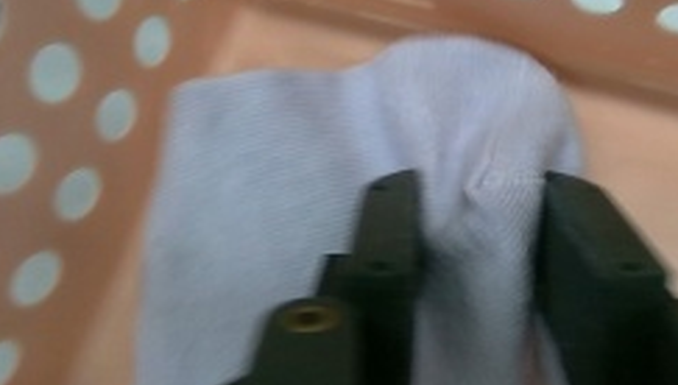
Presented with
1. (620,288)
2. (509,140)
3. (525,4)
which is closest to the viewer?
(620,288)

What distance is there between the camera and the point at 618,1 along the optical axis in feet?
0.316

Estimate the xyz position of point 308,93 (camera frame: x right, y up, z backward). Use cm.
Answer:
(-0.4, 1.5, -9.4)

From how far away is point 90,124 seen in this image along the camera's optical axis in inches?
4.22

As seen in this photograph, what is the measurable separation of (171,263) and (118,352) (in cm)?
3.6

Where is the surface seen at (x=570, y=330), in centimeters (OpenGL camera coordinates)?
(2.9, -1.7, -7.2)

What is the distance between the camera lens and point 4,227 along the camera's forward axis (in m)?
0.098

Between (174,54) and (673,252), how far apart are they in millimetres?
101

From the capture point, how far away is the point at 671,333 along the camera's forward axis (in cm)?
5.9

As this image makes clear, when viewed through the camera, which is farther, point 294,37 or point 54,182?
point 294,37

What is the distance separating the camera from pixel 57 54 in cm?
9.7

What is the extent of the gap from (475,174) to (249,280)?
0.036 m

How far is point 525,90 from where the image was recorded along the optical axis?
0.091m

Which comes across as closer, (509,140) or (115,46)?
(509,140)

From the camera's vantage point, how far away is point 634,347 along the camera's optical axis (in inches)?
2.55

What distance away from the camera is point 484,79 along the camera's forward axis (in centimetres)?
9.2

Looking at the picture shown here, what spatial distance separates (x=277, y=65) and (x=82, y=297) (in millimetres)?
58

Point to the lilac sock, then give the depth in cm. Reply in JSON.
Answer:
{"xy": [475, 126], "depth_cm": 8.7}
